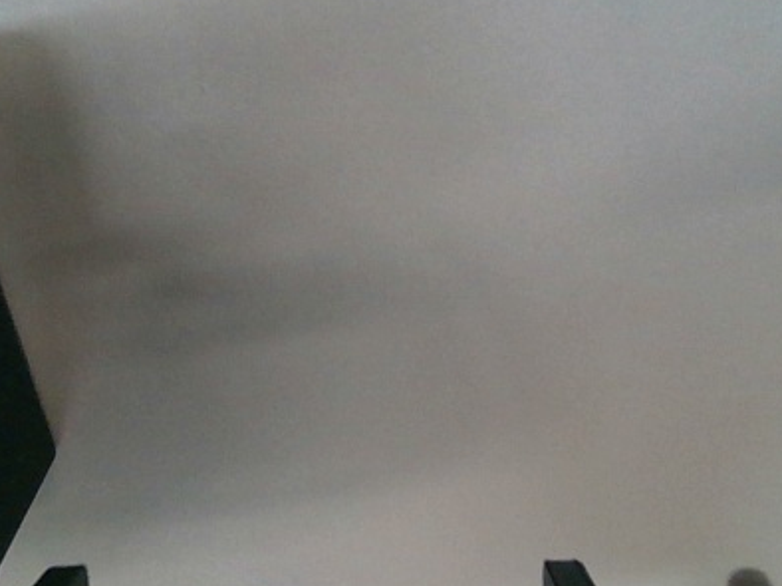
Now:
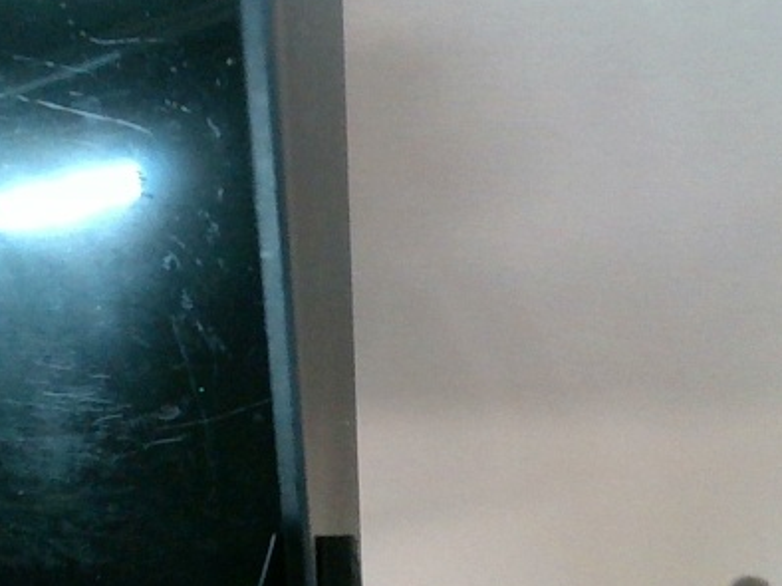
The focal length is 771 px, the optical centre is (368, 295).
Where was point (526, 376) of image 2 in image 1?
[524, 308]
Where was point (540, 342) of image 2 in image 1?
[540, 273]
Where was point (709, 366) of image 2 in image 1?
[714, 299]
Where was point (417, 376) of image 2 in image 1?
[411, 308]
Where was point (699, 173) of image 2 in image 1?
[712, 94]
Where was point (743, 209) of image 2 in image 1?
[756, 133]
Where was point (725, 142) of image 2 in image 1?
[740, 60]
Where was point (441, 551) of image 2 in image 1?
[433, 487]
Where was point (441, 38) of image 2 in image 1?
out of view
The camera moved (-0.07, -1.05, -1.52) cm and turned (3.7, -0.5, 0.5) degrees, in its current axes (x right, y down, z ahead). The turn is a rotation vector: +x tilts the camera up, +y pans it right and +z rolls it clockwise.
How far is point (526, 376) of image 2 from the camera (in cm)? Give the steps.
Same point in image 1: (524, 308)
Lens distortion: small
Without the rotation = (524, 308) rotated by (-3.7, 0.5, -0.5) degrees = (532, 357)
Shift in y = 357 - 376 = -19 px
Pixels from centre = 357 - 295 = 62 px
Depth = (focal length * move down - pixels from centre * move ahead) / shift = (771 * (-1.05) - 62 * (-1.52)) / (-19) = (-809.55 - (-94.24)) / (-19) = -715.31 / (-19) = 37.6 cm
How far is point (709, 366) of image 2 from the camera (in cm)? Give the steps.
Same point in image 1: (714, 299)
Lens distortion: small
Without the rotation = (714, 299) rotated by (-3.7, 0.5, -0.5) degrees = (723, 346)
Shift in y = 346 - 366 = -20 px
Pixels from centre = 346 - 295 = 51 px
Depth = (focal length * move down - pixels from centre * move ahead) / shift = (771 * (-1.05) - 51 * (-1.52)) / (-20) = (-809.55 - (-77.52)) / (-20) = -732.03 / (-20) = 36.6 cm
